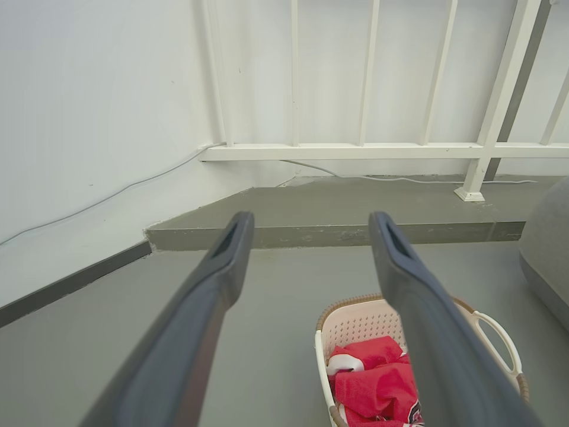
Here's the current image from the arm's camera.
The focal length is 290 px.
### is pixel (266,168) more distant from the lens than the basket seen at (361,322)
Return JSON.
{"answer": true}

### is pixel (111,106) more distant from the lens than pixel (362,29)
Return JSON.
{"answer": false}

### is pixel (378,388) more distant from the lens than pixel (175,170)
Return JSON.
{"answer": false}

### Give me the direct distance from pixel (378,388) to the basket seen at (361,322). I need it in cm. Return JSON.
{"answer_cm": 12.5}

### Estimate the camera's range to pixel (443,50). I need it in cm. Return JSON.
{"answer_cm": 70.5}

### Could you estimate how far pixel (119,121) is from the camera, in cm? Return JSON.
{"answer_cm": 68.1}

